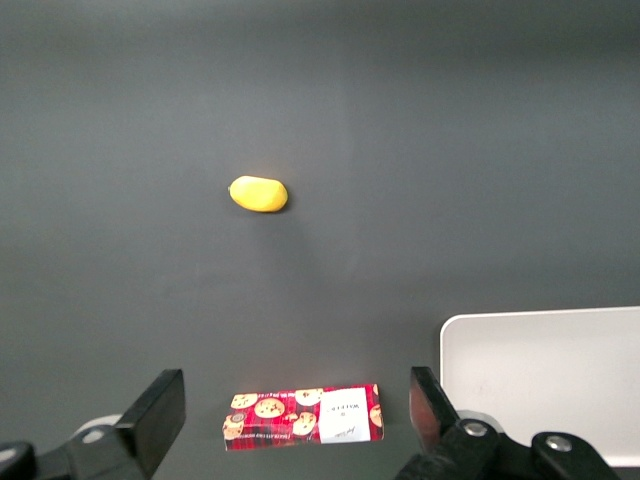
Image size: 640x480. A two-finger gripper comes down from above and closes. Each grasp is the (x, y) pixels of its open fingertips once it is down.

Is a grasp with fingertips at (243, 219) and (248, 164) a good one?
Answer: Yes

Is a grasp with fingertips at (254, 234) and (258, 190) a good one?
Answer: No

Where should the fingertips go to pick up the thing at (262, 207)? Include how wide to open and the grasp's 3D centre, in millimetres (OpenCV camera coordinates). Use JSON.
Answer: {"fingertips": [[258, 216], [261, 171]], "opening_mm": 68, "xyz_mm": [-95, -78, 588]}

